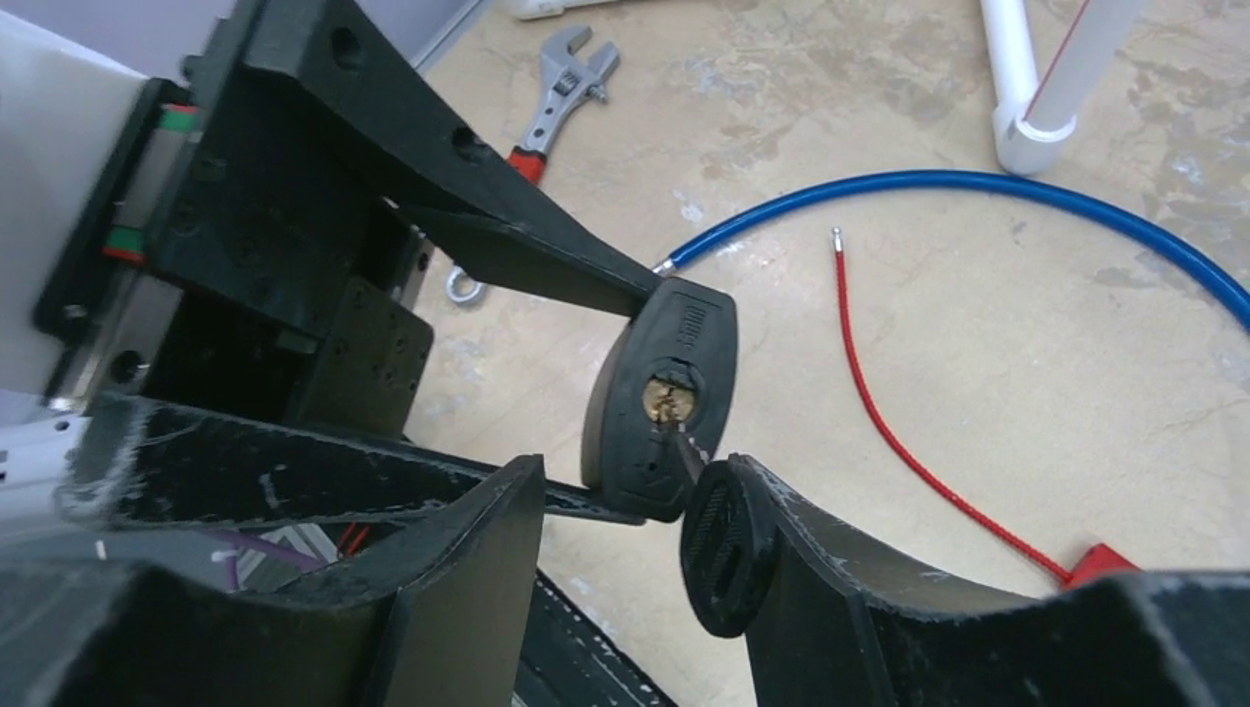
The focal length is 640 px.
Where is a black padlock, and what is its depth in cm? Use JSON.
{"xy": [669, 367], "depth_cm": 14.9}
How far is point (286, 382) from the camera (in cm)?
15.1
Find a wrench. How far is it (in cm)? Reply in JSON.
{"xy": [575, 80], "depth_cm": 51.3}
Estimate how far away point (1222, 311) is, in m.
0.375
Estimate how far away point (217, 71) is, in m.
0.112
